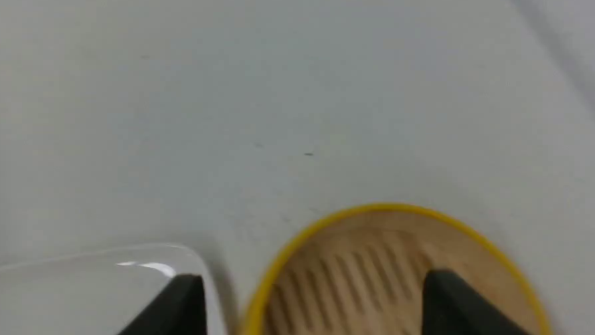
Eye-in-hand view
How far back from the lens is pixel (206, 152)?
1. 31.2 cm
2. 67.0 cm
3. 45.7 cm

3

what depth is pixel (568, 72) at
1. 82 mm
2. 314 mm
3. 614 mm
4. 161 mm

3

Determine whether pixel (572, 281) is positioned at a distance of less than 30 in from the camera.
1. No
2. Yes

2

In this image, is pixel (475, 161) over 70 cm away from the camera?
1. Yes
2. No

2

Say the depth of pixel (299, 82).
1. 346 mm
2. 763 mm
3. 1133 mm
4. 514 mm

4

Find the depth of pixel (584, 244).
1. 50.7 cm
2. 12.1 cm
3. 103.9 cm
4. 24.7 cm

1

